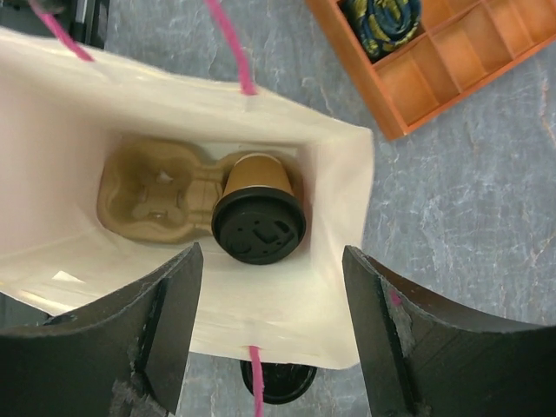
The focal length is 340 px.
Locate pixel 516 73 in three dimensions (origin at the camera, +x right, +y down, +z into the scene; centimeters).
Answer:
(33.6, -19.0, 47.0)

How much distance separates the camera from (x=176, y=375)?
4.45 inches

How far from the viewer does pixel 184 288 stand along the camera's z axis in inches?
4.81

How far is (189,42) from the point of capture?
0.41 meters

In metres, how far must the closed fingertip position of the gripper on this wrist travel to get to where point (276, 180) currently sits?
0.18

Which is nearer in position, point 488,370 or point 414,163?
point 488,370

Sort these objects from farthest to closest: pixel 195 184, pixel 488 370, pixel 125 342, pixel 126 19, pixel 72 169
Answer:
pixel 126 19
pixel 195 184
pixel 72 169
pixel 125 342
pixel 488 370

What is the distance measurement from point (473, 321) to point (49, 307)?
18.1cm

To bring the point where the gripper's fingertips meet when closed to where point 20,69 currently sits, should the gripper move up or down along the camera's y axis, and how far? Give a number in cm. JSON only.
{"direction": "up", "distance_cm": 9.7}

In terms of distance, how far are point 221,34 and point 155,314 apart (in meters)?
0.40

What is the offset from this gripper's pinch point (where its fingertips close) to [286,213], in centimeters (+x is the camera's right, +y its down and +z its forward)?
(1.0, -1.7, 14.7)

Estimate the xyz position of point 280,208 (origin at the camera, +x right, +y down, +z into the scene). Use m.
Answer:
(0.003, 0.000, 0.294)

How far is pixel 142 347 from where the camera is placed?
8.5cm

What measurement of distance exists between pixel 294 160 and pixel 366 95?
0.14 m

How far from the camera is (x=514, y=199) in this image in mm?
474

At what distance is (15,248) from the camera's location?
0.682 ft

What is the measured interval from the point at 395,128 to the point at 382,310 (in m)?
0.36

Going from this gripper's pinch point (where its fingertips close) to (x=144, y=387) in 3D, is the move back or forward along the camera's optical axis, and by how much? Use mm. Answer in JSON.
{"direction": "back", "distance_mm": 63}

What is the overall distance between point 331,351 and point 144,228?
25.5 centimetres

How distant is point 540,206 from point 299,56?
15.76 inches

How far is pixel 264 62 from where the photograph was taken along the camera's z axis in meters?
0.42

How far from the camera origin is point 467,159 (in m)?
0.46

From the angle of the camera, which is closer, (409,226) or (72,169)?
(72,169)

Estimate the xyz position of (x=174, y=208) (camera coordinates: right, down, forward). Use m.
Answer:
(-0.120, 0.000, 0.399)

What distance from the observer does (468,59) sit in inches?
17.90

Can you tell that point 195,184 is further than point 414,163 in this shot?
No

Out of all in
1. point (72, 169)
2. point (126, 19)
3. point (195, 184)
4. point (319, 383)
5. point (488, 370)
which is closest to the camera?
point (488, 370)
